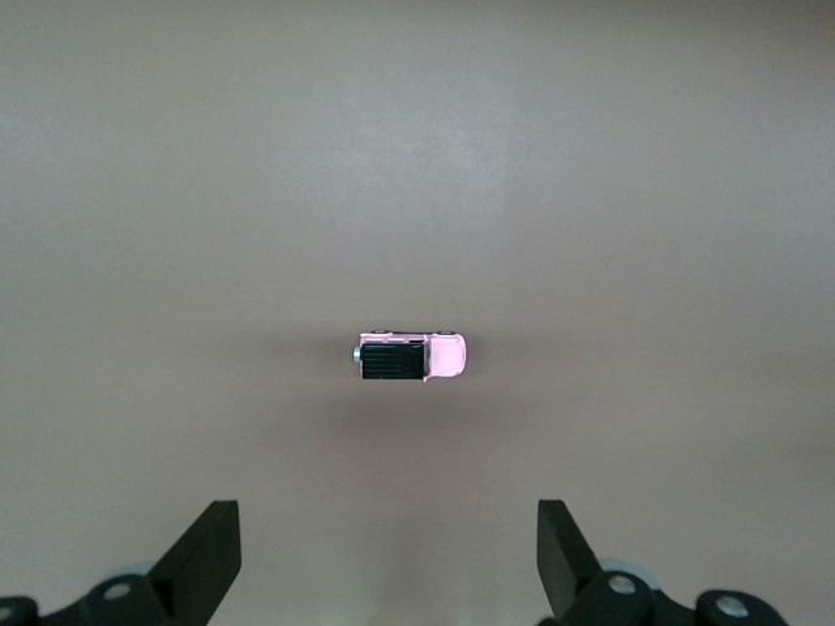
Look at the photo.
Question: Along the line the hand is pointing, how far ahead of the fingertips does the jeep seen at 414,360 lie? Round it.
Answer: 0.41 metres

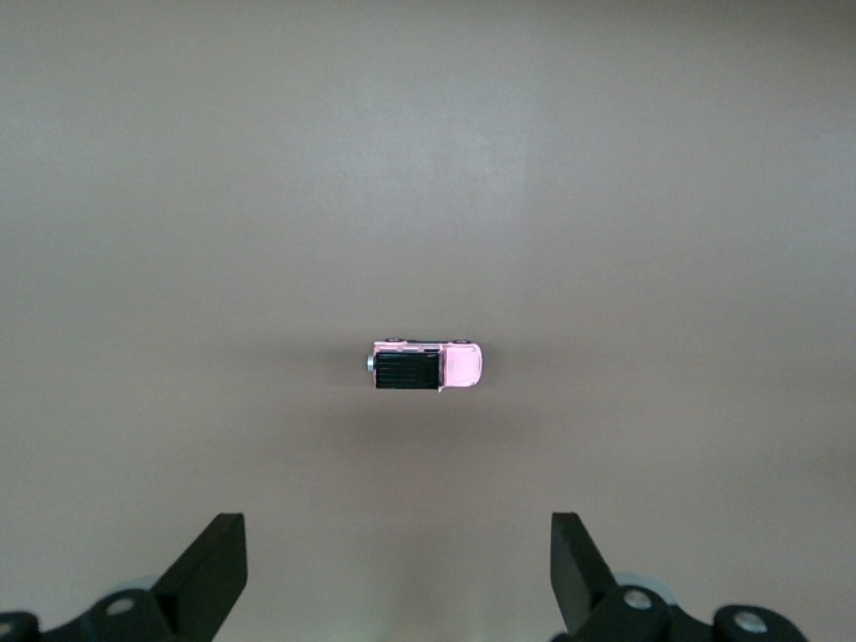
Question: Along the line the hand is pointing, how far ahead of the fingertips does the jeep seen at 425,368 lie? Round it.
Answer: 0.41 metres

